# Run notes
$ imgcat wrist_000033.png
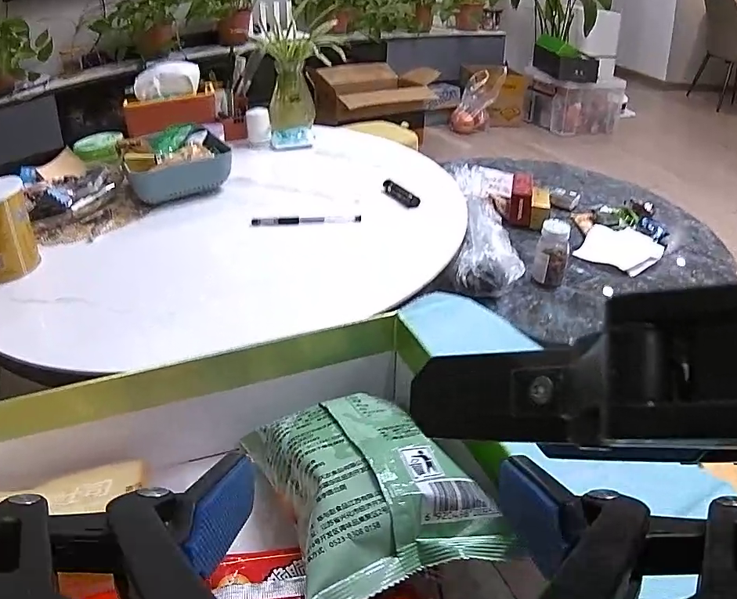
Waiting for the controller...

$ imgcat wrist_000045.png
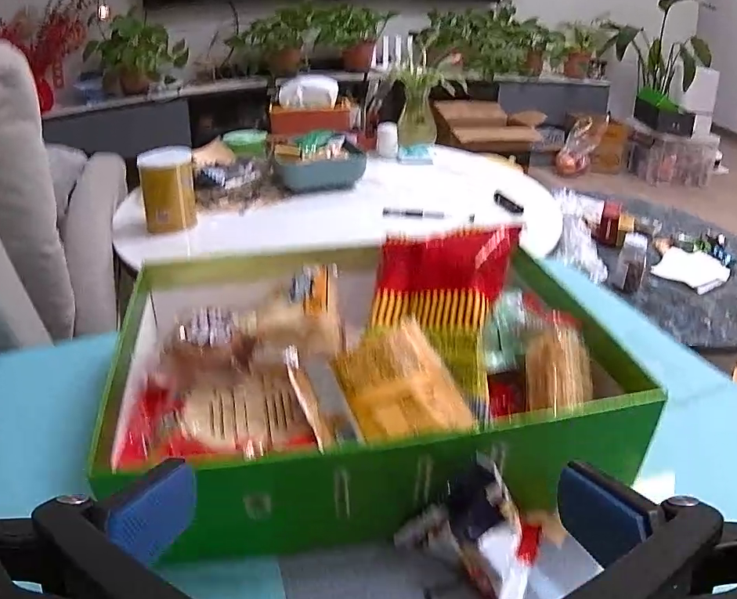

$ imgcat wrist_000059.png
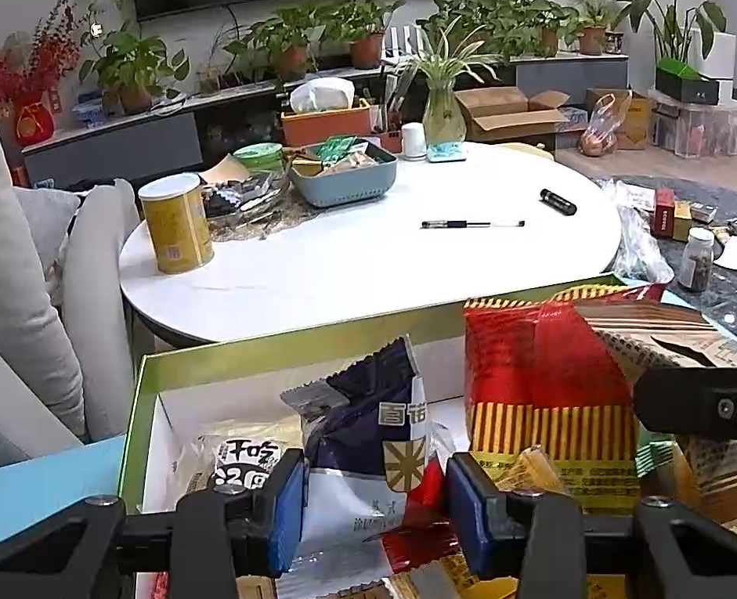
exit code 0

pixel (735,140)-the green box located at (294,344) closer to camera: the green box located at (294,344)
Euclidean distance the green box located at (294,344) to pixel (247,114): 201.1cm
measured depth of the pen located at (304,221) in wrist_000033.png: 76.2cm
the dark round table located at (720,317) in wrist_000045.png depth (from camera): 81.8cm
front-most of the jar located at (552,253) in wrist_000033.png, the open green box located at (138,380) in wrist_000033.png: the open green box
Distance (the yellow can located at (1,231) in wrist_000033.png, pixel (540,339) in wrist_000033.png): 67.8cm
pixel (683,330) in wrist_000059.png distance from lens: 17.1cm
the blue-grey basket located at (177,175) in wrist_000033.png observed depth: 80.8cm
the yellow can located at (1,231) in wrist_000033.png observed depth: 61.8cm
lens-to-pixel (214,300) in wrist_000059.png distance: 68.6cm
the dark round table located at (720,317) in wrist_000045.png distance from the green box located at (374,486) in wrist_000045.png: 80.0cm
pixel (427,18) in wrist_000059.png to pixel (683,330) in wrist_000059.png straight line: 247.1cm
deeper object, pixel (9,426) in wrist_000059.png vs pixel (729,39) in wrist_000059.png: pixel (729,39) in wrist_000059.png
